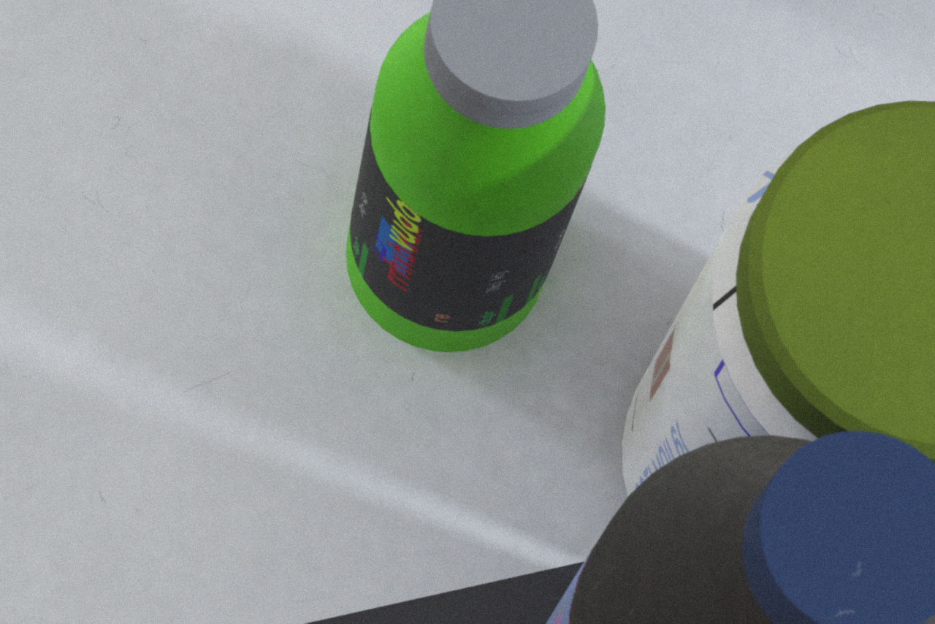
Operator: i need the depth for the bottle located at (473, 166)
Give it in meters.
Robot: 0.520 m
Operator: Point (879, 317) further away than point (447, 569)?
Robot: No
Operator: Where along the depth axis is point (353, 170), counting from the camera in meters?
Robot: 0.622 m
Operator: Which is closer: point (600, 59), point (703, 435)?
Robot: Point (703, 435)
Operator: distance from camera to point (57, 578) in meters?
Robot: 0.587 m
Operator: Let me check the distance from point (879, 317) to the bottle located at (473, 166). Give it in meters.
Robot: 0.083 m
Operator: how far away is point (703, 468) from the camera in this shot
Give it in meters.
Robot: 0.453 m
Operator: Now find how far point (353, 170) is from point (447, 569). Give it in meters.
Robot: 0.092 m
